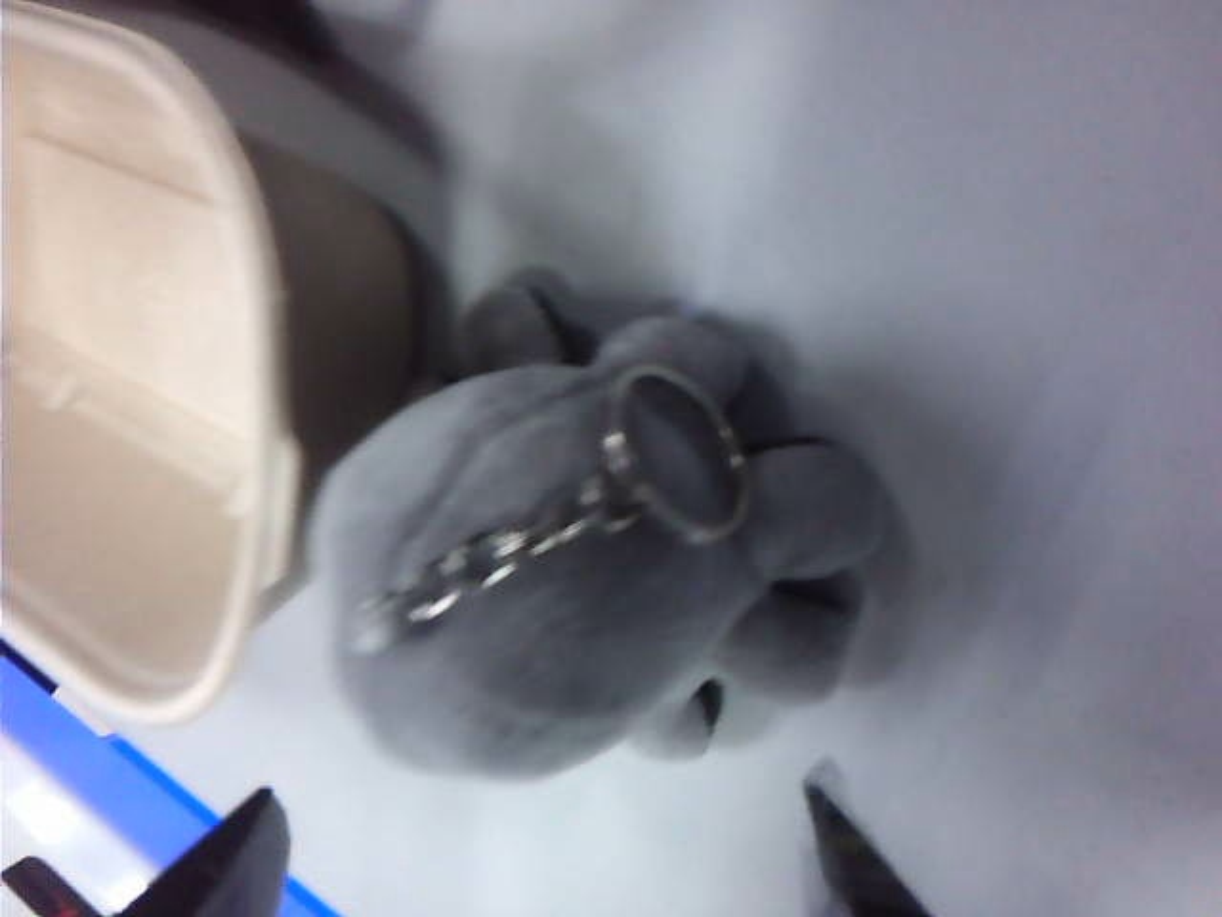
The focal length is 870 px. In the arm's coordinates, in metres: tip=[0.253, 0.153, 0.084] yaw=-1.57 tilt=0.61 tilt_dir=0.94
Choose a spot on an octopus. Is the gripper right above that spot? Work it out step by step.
Octopus: pixel (556, 612)
Spot straight below the gripper: (601, 741)
Offset right in the image ≈ -0.004 m
Offset up in the image ≈ 0.018 m
Image right, in the arm's axes = (cos(yaw), sin(yaw)) = (cos(-1.57), sin(-1.57)) = (0.001, -1.000)
Image up, in the arm's axes = (-sin(yaw), cos(yaw)) = (1.000, 0.001)
Move = offset right × image right + offset up × image up = -0.004 × (0.001, -1.000) + 0.018 × (1.000, 0.001) = (0.018, 0.004) m
Goal = tip + move = (0.253, 0.153) + (0.018, 0.004) = (0.271, 0.157) m
Distance to move = √(0.018² + 0.004²) = 0.018 m
Lined up (within 0.02 m)? 0.018 < 0.02, so yes
